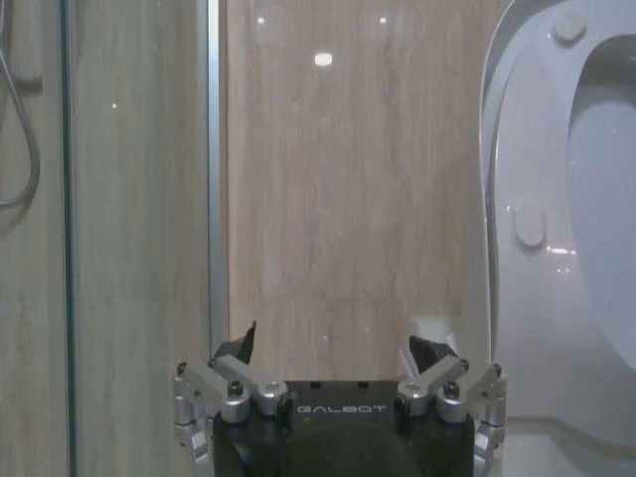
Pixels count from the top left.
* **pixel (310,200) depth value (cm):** 66.5
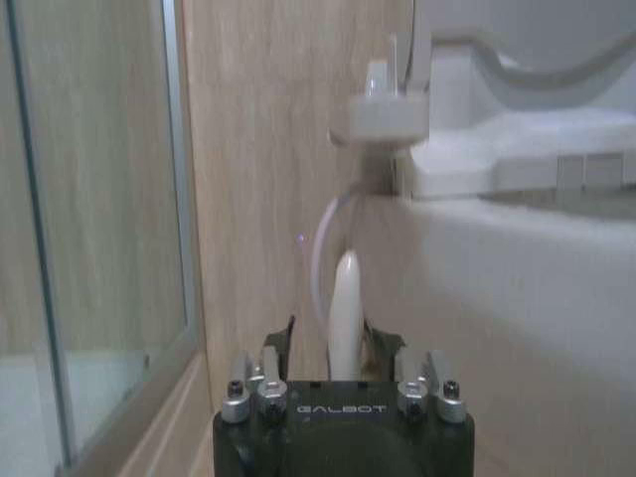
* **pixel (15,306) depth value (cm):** 29.5
